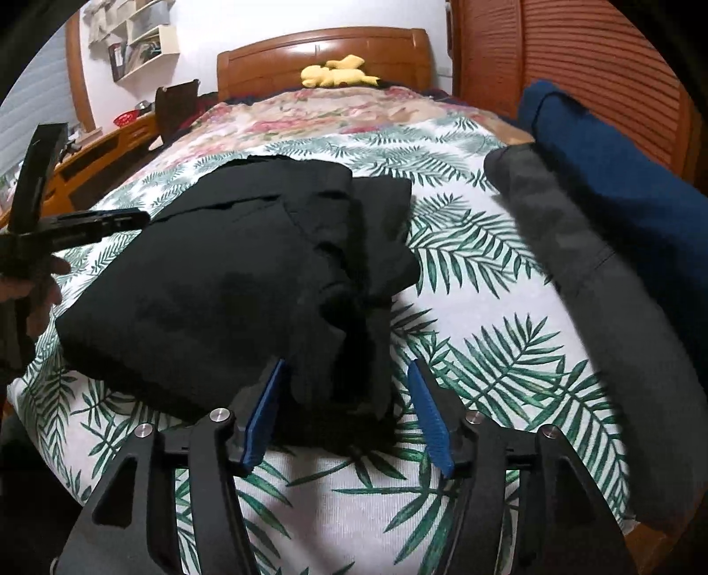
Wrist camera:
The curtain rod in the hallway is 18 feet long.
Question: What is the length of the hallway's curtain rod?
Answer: 18 feet.

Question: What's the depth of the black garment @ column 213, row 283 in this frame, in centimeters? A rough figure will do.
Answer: 13 cm

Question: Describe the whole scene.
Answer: A bedroom is seen from a gripper camera, with a bed covered in a white sheet printed with green leaves. Dark clothes lie on the bed, and a yellow soft item rests near the wooden headboard. A hand holding a black device shows at the left, and slatted wooden doors stand at the right.

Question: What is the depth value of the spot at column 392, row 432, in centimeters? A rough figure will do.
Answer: 12 cm

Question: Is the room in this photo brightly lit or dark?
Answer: Fairly brightly lit.

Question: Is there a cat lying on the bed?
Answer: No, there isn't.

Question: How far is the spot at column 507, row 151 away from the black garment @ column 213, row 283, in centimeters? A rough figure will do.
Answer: 30 cm

